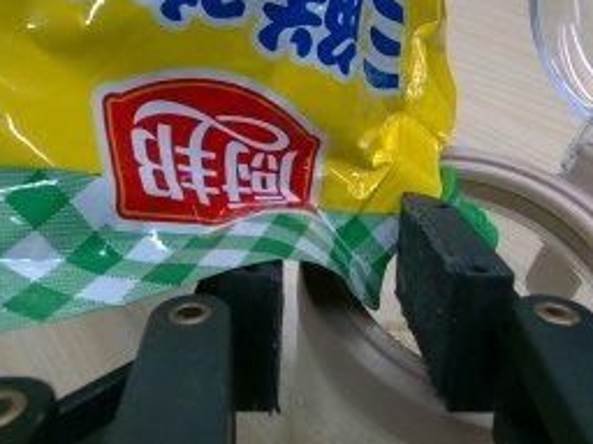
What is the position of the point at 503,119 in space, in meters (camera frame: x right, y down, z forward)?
(0.132, -0.066, 0.318)

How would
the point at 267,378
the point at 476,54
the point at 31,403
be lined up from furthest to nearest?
the point at 476,54, the point at 267,378, the point at 31,403

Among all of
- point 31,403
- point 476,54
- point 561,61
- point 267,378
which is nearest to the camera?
point 31,403

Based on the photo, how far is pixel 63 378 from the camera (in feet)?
0.620

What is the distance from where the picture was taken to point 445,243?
7.9 centimetres

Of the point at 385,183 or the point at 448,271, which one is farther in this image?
the point at 385,183

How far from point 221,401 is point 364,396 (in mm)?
36

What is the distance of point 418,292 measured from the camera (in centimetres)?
8.5

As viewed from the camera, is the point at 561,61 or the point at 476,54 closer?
the point at 561,61

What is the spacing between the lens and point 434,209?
9.0cm

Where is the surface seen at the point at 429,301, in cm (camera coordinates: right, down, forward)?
(2.1, 1.3, 8.1)

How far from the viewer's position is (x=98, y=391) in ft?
0.213

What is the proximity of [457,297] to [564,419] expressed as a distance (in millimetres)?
21

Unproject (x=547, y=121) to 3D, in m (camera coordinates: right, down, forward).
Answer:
(0.161, -0.065, 0.318)

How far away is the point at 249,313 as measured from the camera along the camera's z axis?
7.6 cm

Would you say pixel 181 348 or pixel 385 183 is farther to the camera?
pixel 385 183

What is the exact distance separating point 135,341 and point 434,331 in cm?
15.1

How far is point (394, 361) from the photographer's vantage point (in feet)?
0.274

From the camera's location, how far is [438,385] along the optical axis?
0.078m

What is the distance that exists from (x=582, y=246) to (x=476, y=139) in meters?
0.190

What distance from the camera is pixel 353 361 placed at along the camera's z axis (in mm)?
84

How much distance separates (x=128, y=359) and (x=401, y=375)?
0.142 m
